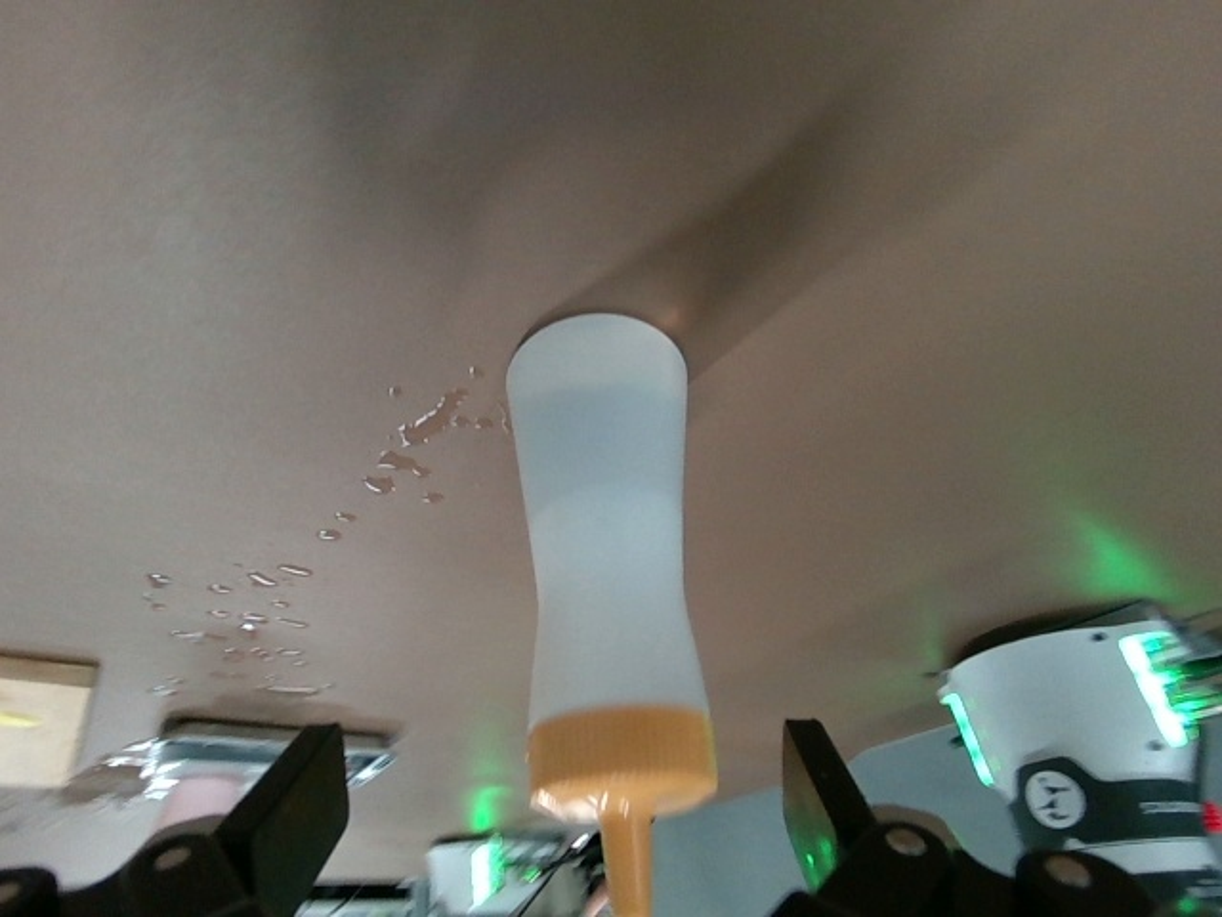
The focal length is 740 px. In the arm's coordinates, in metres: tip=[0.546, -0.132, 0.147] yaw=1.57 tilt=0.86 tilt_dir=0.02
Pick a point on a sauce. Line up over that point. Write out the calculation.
Sauce: pixel (602, 554)
Going straight down, the gripper lands at: (564, 263)
Error right in the picture ≈ 0.010 m
Error up in the picture ≈ -0.036 m
Picture right, in the arm's axes = (cos(yaw), sin(yaw)) = (cos(1.57), sin(1.57)) = (0.001, 1.000)
Picture up, in the arm's axes = (-sin(yaw), cos(yaw)) = (-1.000, 0.001)
Move = error right × picture right + error up × picture up = 0.010 × (0.001, 1.000) + (-0.036) × (-1.000, 0.001) = (0.036, 0.010) m
Goal = tip + move = (0.546, -0.132) + (0.036, 0.010) = (0.582, -0.122) m
Length of the move = √(0.036² + 0.010²) = 0.037 m
Lined up already (within 0.02 m)? 0.037 ≥ 0.02, so no
